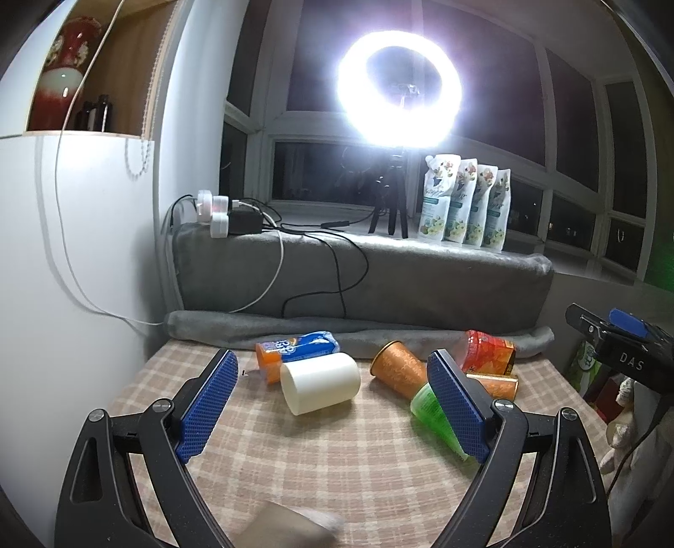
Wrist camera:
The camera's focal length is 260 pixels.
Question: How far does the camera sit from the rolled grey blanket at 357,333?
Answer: 44.6 centimeters

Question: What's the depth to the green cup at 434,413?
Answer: 27.5 centimeters

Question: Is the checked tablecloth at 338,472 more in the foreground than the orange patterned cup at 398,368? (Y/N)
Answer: Y

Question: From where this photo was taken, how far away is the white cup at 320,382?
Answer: 30.4 centimeters

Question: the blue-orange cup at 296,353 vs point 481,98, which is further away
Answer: point 481,98

